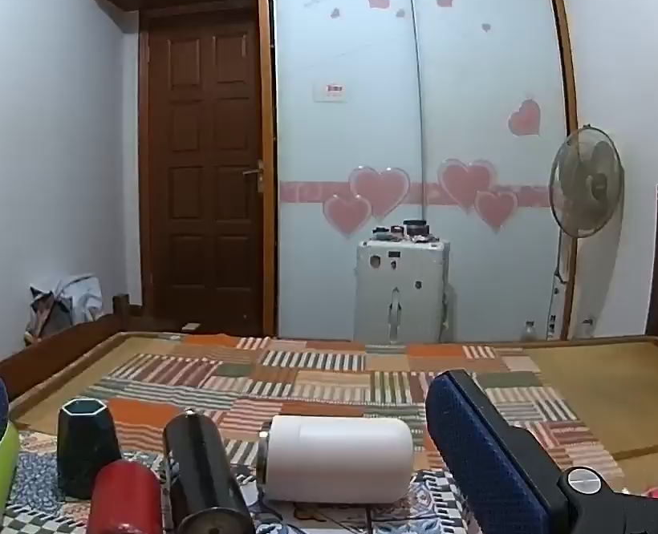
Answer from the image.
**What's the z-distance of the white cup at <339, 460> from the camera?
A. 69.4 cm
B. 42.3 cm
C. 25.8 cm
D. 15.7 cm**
B

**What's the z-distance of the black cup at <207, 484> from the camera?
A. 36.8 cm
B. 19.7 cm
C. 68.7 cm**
A

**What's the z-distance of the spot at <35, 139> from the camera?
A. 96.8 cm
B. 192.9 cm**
B

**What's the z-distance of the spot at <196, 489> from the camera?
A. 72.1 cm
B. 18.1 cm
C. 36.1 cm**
C

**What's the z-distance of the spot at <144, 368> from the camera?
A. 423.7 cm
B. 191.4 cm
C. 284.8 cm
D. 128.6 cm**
D

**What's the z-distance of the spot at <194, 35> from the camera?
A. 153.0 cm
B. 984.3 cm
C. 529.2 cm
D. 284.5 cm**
D

